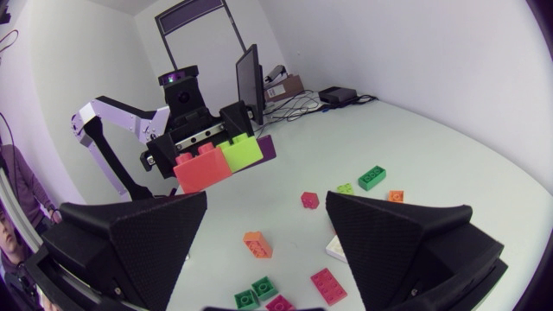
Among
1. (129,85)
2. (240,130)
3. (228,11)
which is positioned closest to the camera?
(240,130)

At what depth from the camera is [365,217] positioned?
6.9 cm

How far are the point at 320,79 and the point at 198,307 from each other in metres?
1.64

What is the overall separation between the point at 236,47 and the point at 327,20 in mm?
1837

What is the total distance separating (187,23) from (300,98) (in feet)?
7.26

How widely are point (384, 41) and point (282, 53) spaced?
2.06 m

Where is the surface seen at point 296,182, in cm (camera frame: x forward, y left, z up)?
(52.3, -7.5, -10.0)

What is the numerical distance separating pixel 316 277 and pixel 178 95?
0.33 meters

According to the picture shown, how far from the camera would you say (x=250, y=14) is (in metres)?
2.30

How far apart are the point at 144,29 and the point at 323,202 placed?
3.31m

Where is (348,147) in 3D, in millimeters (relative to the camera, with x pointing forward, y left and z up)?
(575, -246, -5)

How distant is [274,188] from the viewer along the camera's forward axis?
0.54 meters

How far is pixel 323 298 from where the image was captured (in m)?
0.22

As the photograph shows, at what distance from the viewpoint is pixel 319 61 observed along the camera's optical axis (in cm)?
139.5

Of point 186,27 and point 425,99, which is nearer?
point 425,99

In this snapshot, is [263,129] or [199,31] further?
[199,31]

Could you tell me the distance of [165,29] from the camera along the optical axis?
2.27m

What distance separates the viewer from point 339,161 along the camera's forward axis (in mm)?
530

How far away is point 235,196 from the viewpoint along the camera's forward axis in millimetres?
575

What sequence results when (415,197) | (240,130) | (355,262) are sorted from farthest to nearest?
(415,197) → (240,130) → (355,262)

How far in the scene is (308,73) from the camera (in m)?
1.80

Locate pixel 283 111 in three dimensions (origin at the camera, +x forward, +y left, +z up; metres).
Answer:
(1.219, -0.092, 0.217)

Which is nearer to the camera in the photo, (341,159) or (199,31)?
(341,159)
